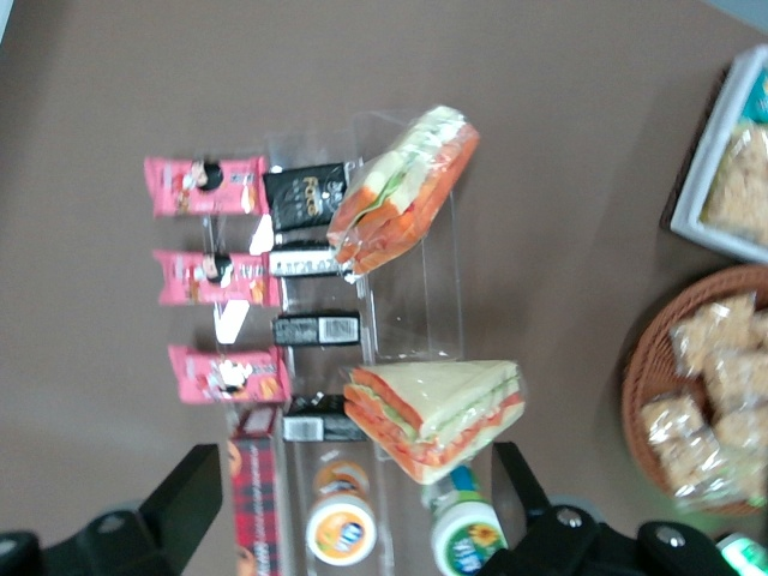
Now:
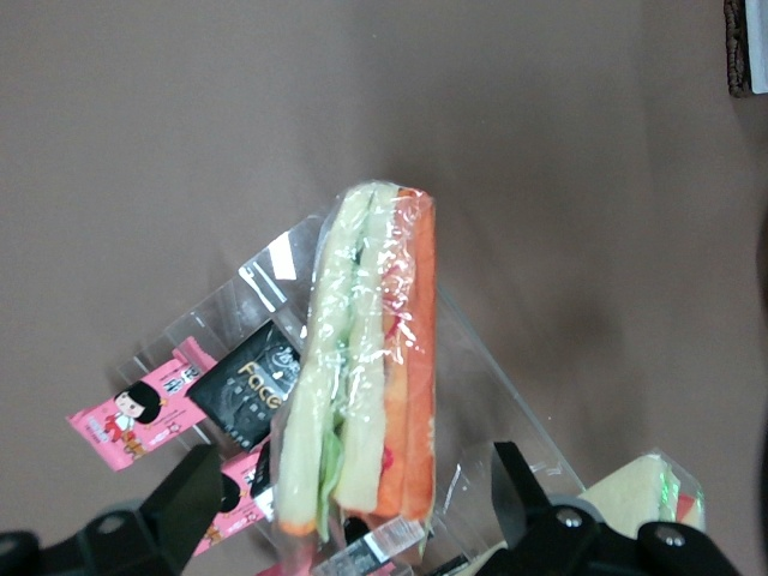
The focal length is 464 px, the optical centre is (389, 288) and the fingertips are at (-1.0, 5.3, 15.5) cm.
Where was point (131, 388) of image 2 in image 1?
[207, 162]
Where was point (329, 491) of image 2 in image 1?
[387, 193]
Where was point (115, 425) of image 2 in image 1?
[180, 181]
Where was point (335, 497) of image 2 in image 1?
[389, 197]
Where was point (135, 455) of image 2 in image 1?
[179, 209]
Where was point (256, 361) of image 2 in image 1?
[317, 179]
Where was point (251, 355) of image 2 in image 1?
[317, 174]
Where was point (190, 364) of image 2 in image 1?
[255, 170]
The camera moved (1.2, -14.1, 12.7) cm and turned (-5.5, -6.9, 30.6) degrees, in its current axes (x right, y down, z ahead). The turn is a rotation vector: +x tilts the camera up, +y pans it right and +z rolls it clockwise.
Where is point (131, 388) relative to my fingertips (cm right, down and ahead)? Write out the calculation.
In image 1: (207, 162)
Lens distortion: small
Without the rotation = (207, 162) rotated by (5.5, 6.9, -30.6) degrees = (215, 216)
Parallax in y = 216 − 388 = -172 px
Pixels from centre = 216 − 288 = -72 px
Depth = (focal length × move down − pixels from centre × move ahead) / parallax = (464 × (-14.1) − (-72) × 12.7) / (-172) = (-6542.4 − (-914.4)) / (-172) = -5628 / (-172) = 32.7 cm
Right of the camera ≈ -18.4 cm
Down from the camera ≈ 7.1 cm
From the fingertips = (right, down, depth) − fingertips = (-18.4, 7.1, 32.7) − (-1.0, 5.3, 15.5) = (-17.4, 1.8, 17.2) cm
Would the fingertips close on that exact spot? no
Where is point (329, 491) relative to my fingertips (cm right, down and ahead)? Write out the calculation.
In image 1: (387, 193)
Lens distortion: small
Without the rotation = (387, 193) rotated by (5.5, 6.9, -30.6) degrees = (380, 148)
Parallax in y = 148 − 491 = -343 px
Pixels from centre = 148 − 288 = -140 px
Depth = (focal length × move down − pixels from centre × move ahead) / parallax = (464 × (-14.1) − (-140) × 12.7) / (-343) = (-6542.4 − (-1778)) / (-343) = -4764.4 / (-343) = 13.9 cm
Right of the camera = (x − centre x) × depth / focal length = (329 − 389) × 13.9 / 464 = -1.8 cm
Down from the camera = (y − centre y) × depth / focal length = (491 − 288) × 13.9 / 464 = 6.1 cm
From the fingertips = (right, down, depth) − fingertips = (-1.8, 6.1, 13.9) − (-1.0, 5.3, 15.5) = (-0.8, 0.8, -1.6) cm
Would the fingertips close on that exact spot? yes
